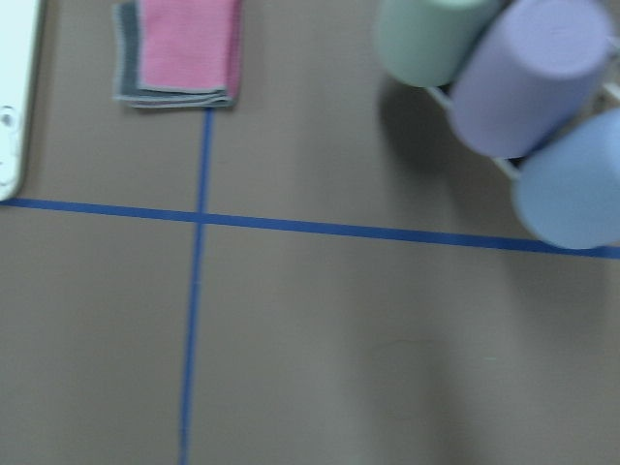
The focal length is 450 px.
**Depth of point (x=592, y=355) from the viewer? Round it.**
I'd say 35 centimeters.

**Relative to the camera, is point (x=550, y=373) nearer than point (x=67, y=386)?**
yes

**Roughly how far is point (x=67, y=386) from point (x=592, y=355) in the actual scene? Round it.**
My estimate is 51 centimeters.

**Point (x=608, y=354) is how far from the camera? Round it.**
Somewhere near 35 centimeters.

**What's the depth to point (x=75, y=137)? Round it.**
49 centimeters or so.

